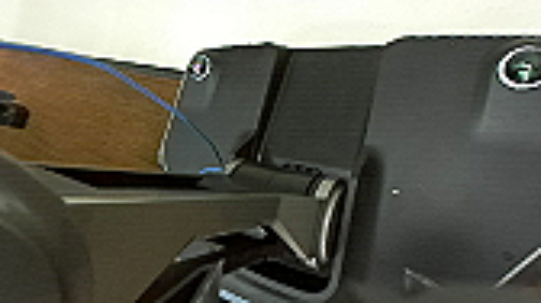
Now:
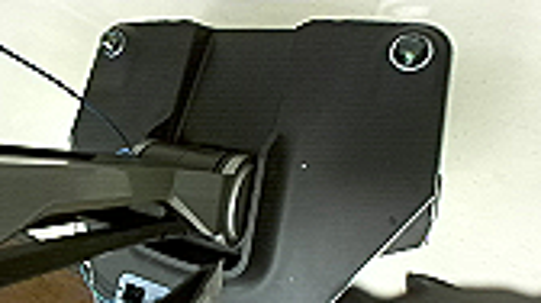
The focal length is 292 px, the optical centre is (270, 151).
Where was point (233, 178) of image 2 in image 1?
[327, 201]
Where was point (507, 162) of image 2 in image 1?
out of view
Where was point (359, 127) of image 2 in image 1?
[460, 150]
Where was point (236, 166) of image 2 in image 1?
[329, 187]
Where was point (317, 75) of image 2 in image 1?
[409, 95]
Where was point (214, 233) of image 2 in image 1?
[307, 256]
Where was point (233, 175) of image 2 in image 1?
[327, 198]
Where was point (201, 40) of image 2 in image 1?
[281, 60]
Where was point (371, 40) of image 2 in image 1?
[475, 55]
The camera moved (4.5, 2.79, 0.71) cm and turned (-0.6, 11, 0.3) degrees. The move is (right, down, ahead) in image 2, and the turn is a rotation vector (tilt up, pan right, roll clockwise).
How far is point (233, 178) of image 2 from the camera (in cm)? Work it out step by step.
In image 1: (327, 201)
Lens distortion: small
Without the rotation = (327, 201) rotated by (0.6, -11, -0.3) degrees = (270, 197)
Disparity in x = 270 - 233 = 37 px
Pixels from centre = 270 - 270 = 0 px
Depth = (focal length × move right - pixels from centre × move ahead) / disparity = (292 × 4.5 - 0 × 0.71) / 37 = (1314 - 0) / 37 = 1314 / 37 = 35.5 cm
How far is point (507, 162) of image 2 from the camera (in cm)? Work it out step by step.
In image 1: out of view, so can't triangulate
Estimated depth ≈ 58.4 cm
